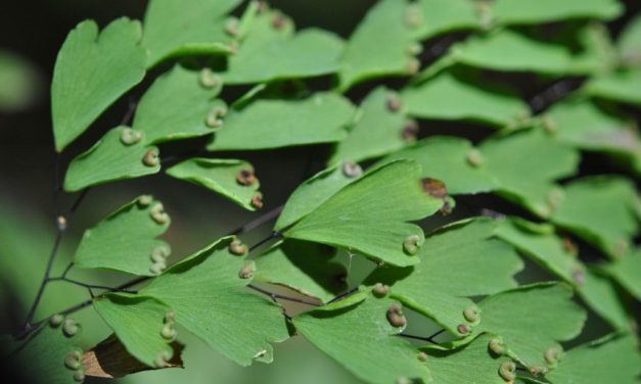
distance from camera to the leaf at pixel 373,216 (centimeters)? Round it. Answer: Around 9 centimeters.
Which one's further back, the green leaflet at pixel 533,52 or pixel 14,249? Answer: Pixel 14,249.
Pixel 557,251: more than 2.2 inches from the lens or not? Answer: Yes.
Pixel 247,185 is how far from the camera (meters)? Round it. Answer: Around 0.10 meters.
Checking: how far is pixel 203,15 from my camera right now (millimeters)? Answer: Around 102 millimeters.
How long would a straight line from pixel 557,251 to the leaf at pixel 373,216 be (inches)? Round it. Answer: Around 1 inch.
